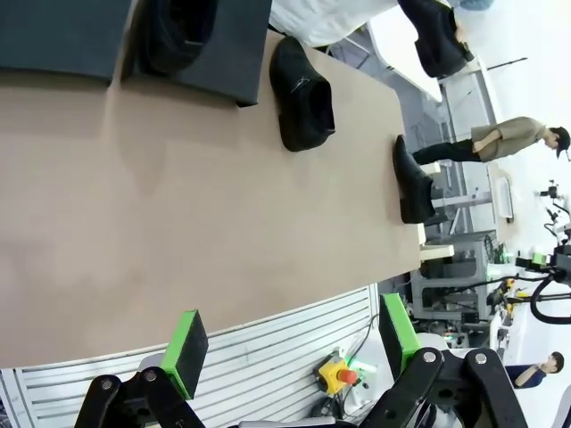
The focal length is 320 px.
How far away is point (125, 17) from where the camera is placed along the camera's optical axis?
0.340 metres

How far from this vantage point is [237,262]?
0.530 m

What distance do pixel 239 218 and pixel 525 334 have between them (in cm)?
269.8

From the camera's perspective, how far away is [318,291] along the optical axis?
65.1 cm

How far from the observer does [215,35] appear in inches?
17.20

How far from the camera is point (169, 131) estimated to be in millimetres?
468

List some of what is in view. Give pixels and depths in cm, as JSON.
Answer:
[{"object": "stand", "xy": [224, 53], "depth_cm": 45.4}]

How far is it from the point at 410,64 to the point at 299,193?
3.752ft

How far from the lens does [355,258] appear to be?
2.453 ft

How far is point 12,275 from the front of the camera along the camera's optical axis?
0.293 metres

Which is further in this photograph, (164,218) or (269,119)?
(269,119)

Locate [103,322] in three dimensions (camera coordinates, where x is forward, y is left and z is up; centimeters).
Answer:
(37.0, 24.6, -13.8)

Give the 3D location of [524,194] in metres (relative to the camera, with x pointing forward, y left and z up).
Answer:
(3.117, -2.802, 0.292)

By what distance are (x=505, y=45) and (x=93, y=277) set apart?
4.797m

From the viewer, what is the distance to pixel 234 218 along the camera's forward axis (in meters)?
0.534

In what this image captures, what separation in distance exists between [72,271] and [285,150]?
44.2cm

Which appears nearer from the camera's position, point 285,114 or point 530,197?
point 285,114

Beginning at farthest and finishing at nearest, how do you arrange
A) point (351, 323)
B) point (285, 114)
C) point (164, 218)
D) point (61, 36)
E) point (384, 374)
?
1. point (351, 323)
2. point (384, 374)
3. point (285, 114)
4. point (164, 218)
5. point (61, 36)
